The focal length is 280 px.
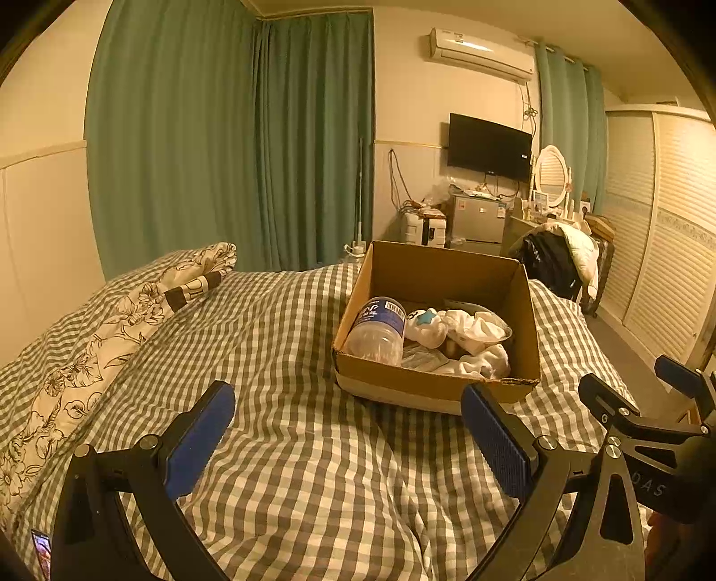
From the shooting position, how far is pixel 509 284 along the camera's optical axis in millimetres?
346

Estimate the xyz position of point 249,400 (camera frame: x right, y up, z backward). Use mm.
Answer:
(-123, -118, -316)

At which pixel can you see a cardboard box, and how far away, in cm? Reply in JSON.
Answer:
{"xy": [436, 389], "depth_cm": 25.2}

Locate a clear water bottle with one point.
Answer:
(376,331)

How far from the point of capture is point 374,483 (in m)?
0.219

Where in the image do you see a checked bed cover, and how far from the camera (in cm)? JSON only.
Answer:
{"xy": [287, 469], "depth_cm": 20.0}

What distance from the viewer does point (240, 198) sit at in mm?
1713

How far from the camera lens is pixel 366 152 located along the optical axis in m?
1.845

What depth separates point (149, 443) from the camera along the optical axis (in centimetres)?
6.0

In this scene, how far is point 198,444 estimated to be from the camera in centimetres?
7.3

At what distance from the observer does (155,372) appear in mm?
377

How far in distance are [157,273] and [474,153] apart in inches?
81.92

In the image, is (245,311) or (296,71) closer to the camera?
(245,311)

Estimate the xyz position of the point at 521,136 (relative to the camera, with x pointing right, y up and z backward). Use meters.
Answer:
(1.354, 1.323, -1.520)

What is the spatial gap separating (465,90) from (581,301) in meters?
1.975

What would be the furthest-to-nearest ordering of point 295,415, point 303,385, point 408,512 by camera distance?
point 303,385 → point 295,415 → point 408,512

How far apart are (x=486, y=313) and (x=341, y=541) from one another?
11.32 inches

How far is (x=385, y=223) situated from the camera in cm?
206.3

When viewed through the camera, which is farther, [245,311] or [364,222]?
[364,222]

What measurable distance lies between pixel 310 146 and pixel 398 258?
1901 millimetres
